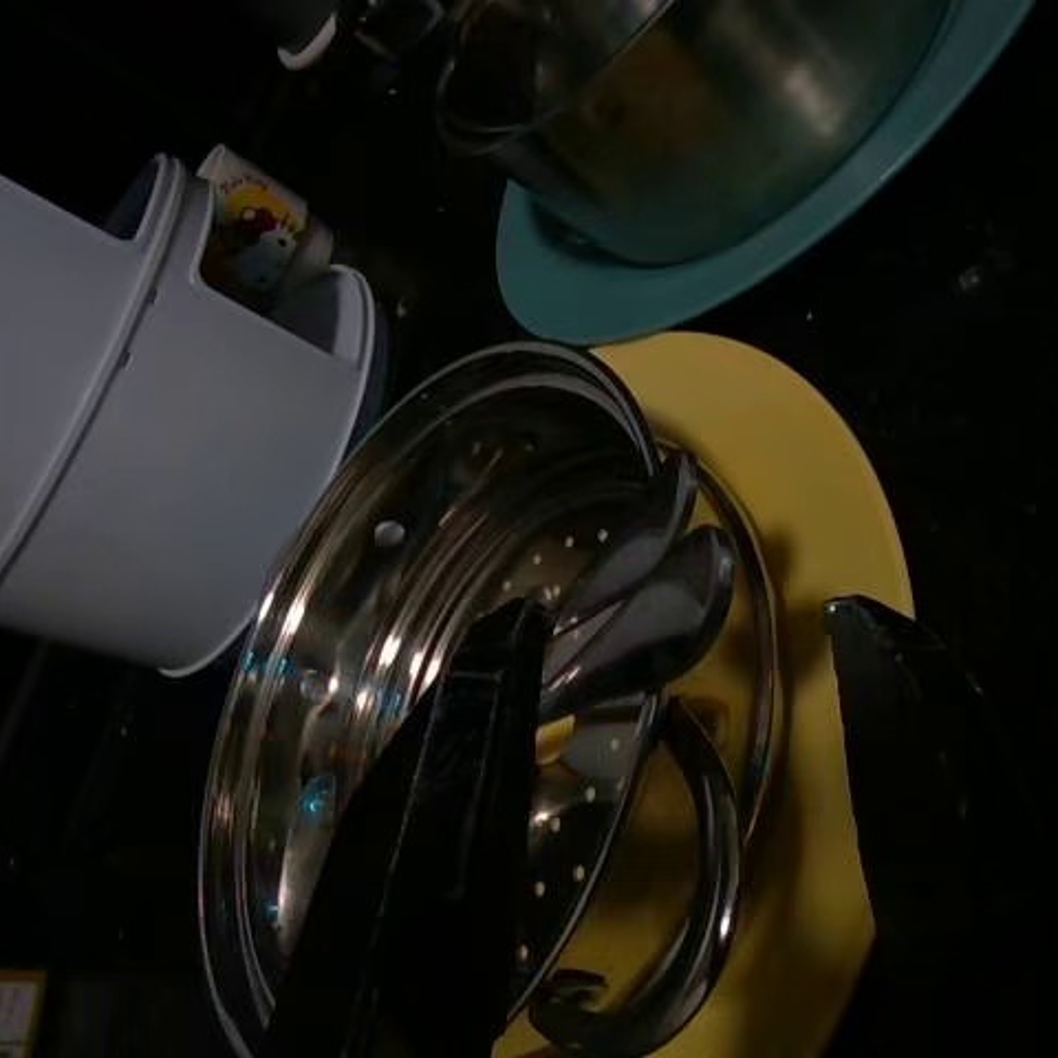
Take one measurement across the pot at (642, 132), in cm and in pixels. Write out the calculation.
True size ≈ 12.3 cm
Endpoints: (444, 132), (865, 132)
Size in the image = 865 - 444 = 421 px
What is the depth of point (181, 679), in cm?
46.2
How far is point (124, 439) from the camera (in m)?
0.348
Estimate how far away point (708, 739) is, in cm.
17.1
